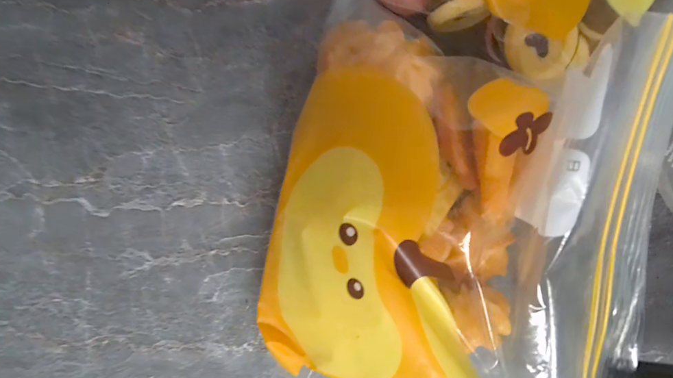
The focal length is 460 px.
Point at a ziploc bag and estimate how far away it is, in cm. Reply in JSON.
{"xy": [456, 255], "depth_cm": 17.4}
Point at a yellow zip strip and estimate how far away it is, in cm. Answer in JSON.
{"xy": [597, 329], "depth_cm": 18.0}
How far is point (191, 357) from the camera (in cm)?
20.0
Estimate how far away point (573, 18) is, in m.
0.177
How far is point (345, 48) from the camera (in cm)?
17.9
